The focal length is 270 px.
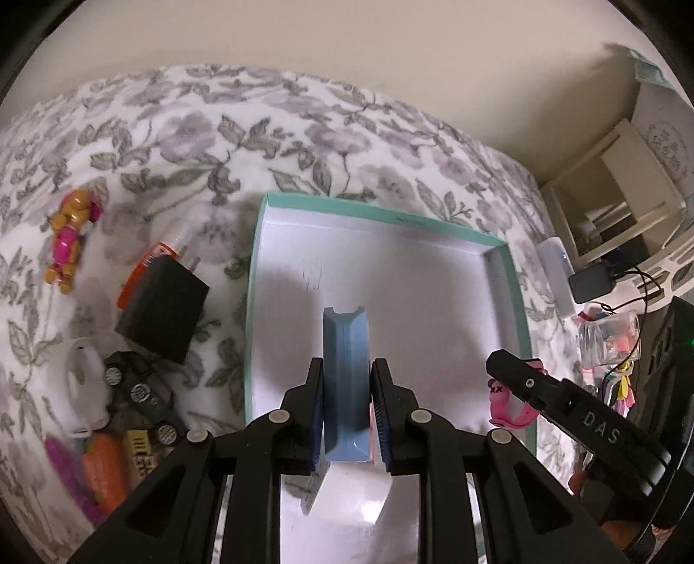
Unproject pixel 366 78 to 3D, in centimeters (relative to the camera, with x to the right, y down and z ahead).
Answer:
(3.0, -32.0, 29.1)

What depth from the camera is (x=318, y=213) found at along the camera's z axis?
185mm

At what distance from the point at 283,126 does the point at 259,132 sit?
28mm

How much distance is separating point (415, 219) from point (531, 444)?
0.747 feet

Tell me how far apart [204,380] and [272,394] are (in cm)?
4.4

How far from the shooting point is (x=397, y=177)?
24.9 cm

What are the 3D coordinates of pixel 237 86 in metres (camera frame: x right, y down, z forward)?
(-0.133, -0.260, 0.231)

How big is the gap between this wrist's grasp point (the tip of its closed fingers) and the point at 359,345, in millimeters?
28

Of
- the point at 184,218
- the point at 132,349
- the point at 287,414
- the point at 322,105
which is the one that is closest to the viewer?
the point at 287,414

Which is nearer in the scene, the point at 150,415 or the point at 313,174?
the point at 150,415

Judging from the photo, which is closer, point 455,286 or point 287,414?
point 287,414

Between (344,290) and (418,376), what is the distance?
0.272 ft

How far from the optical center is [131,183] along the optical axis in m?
0.158

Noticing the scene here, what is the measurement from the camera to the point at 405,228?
21.0 centimetres

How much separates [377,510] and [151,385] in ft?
0.478

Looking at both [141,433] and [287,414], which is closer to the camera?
[287,414]

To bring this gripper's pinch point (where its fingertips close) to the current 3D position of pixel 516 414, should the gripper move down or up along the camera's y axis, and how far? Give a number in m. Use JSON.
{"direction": "down", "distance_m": 0.039}

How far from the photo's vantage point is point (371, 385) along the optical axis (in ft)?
0.347

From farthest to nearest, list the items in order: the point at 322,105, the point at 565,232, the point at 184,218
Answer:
the point at 565,232
the point at 322,105
the point at 184,218

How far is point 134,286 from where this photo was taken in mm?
125

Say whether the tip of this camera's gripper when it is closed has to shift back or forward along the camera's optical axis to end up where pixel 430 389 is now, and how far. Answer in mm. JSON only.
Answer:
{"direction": "forward", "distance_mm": 54}

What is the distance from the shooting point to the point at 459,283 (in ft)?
0.742

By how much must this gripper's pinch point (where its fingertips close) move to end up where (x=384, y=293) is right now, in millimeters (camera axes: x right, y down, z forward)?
(29, -38, 67)

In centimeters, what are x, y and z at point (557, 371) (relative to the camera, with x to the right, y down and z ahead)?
(26.6, 9.2, 24.8)

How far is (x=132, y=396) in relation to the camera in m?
0.099

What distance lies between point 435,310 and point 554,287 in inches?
9.23

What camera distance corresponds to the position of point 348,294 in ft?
0.616
